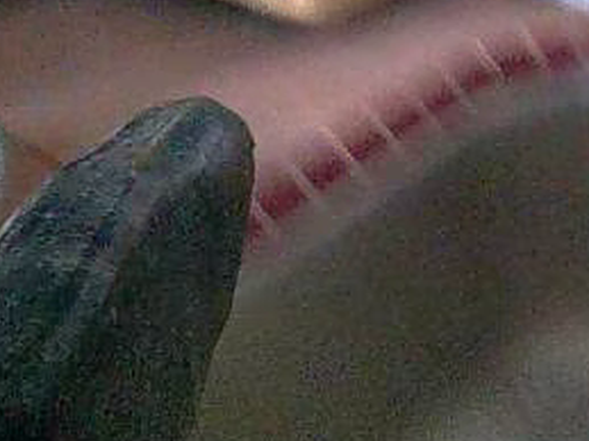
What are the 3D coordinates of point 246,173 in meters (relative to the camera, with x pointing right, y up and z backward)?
(-0.005, 0.005, -0.099)

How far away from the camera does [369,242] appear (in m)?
0.328

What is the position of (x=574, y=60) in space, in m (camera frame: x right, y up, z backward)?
(0.111, 0.064, -0.347)

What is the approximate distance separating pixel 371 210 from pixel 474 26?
103 millimetres

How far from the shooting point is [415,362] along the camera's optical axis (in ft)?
1.192

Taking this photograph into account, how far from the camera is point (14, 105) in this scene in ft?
1.285

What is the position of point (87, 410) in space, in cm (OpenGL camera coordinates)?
(-1.4, -1.3, -6.8)

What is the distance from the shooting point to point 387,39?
37.6 cm

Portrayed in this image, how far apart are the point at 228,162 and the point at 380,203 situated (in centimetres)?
23.6

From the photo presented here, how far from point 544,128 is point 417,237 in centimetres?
6.9

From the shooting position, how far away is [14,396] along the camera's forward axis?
2.50 inches

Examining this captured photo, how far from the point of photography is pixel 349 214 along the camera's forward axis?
1.042 ft

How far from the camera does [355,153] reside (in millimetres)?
321

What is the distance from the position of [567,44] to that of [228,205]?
0.958 feet

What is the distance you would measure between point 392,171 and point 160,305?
0.254 meters

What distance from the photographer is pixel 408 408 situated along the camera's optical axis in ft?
1.211

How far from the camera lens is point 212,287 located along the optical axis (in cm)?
9.0
